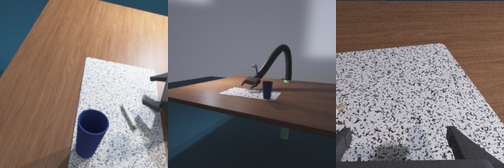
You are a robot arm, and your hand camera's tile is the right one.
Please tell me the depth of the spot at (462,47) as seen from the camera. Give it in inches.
approx. 14.0 inches
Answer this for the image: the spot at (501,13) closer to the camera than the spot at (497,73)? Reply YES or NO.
NO
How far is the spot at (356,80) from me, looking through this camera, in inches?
approx. 9.9 inches
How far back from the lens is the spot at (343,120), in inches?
approx. 8.0 inches
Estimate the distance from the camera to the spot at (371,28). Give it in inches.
approx. 14.5 inches
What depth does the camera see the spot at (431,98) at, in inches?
approx. 9.6 inches
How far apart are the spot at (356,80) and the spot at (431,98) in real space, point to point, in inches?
approx. 4.4 inches
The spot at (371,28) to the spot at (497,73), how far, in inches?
approx. 10.3 inches
